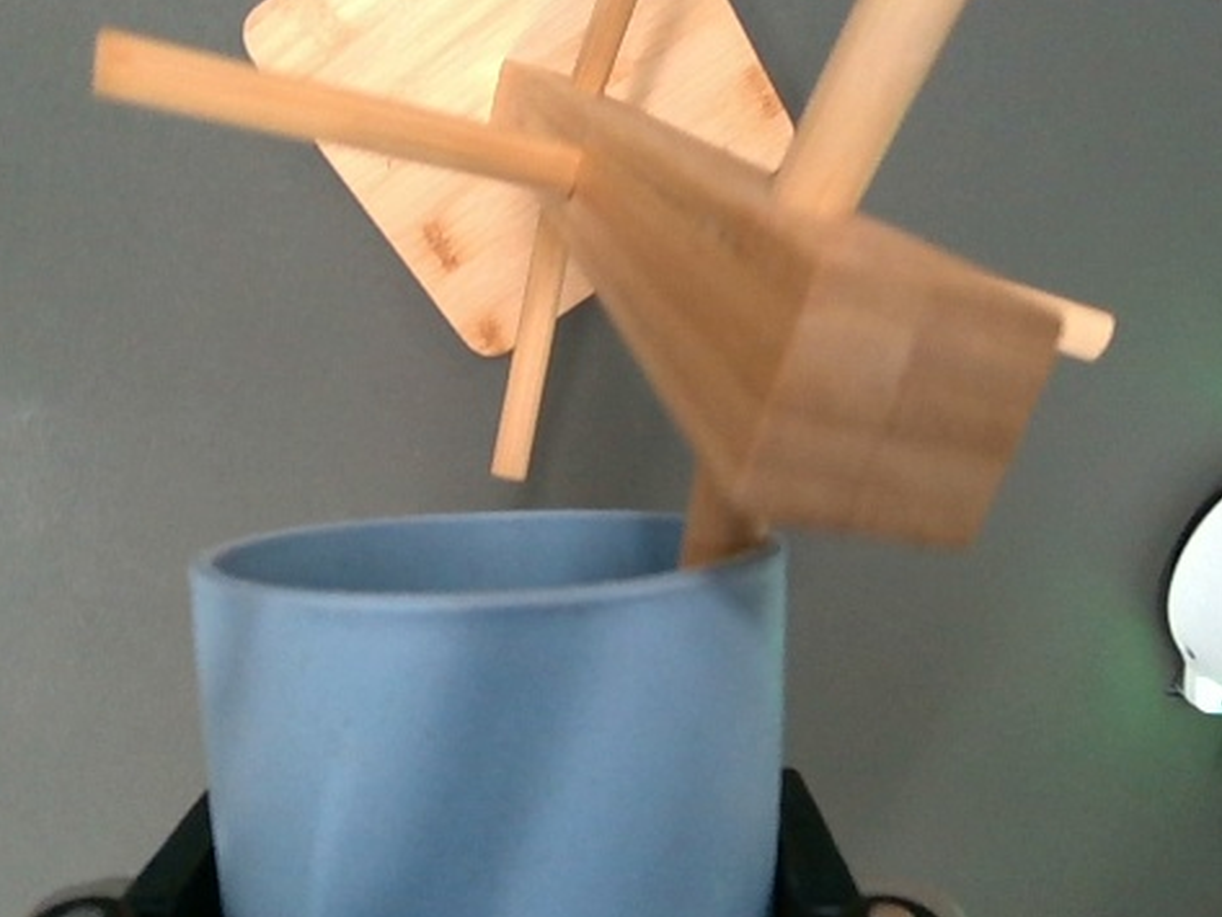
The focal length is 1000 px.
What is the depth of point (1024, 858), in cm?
62.1
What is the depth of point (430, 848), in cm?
10.3
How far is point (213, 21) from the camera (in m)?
0.366
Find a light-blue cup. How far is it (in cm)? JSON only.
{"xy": [494, 727], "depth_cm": 10.0}
